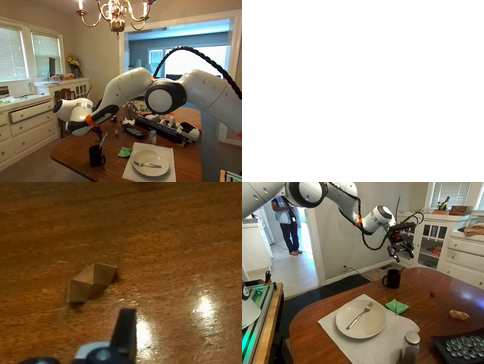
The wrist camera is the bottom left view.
How much does the small brown block seen at (92, 283) measure along its longest side? Roughly is fine. Answer in a sentence.
End to end, the small brown block seen at (92, 283) spans about 0.06 meters.
How wide should I open the fingers to get around the small brown block seen at (92, 283)? Roughly is fine. Answer in a sentence.
The physical width of the small brown block seen at (92, 283) comes out to 0.03 meters.
What distance is the small brown block seen at (92, 283) from the camera at? Roughly is fine. Answer in a sentence.
Seen from the camera, the small brown block seen at (92, 283) lies at a depth of 0.37 meters.
